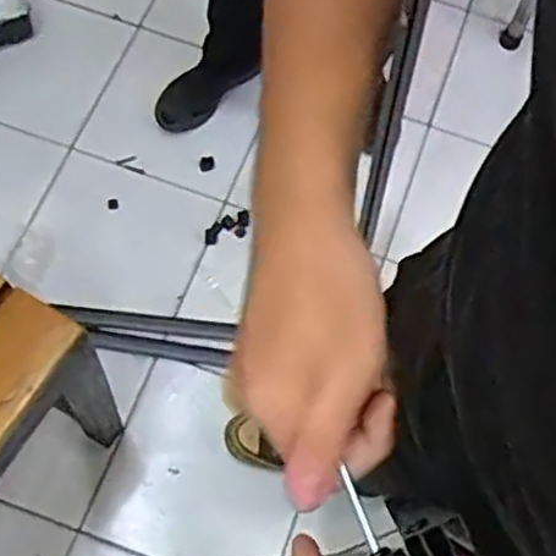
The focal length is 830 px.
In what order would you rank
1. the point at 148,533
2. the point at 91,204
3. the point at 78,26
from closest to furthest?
the point at 148,533 → the point at 91,204 → the point at 78,26

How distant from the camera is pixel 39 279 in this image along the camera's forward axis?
4.277ft

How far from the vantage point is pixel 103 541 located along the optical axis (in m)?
1.193

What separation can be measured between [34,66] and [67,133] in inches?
5.34

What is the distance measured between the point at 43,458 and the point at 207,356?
0.936 feet

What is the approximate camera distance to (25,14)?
1469 mm

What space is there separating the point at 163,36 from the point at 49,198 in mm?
377

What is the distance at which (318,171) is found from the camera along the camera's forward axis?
34.6 cm

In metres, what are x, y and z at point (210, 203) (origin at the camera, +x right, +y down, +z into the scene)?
(-0.114, -0.126, 1.393)

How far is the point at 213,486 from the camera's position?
1.234 m

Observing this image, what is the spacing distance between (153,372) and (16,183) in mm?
444

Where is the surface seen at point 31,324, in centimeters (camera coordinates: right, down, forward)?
(-25.8, 4.8, 86.7)

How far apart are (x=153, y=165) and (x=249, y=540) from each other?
24.86 inches

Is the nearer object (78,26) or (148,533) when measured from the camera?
(148,533)

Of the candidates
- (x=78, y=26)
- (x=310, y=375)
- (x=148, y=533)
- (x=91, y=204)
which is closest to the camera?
(x=310, y=375)

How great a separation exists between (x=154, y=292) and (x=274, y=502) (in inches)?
14.83

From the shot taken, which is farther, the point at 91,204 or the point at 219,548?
the point at 91,204

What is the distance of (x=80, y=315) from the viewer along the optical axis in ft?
4.198

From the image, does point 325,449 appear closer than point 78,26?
Yes

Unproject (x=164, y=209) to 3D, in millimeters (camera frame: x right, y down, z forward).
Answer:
(-191, -115, 1385)

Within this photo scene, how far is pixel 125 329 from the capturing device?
1.284 meters

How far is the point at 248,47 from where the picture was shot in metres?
1.430

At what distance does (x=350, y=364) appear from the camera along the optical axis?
338 millimetres
